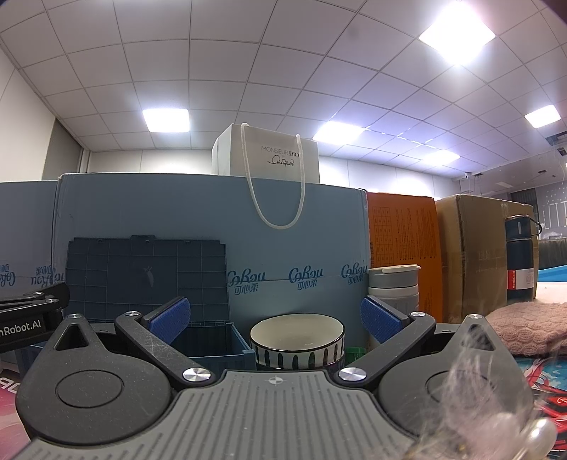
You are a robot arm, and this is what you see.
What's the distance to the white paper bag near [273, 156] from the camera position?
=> 1.3 feet
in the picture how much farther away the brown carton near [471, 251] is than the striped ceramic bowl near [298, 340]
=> 0.5 feet
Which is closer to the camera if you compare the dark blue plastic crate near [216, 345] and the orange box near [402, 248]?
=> The dark blue plastic crate
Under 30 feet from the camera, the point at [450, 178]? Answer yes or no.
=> Yes
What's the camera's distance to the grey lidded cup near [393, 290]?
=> 1.1 feet
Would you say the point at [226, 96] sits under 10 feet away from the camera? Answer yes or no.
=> Yes
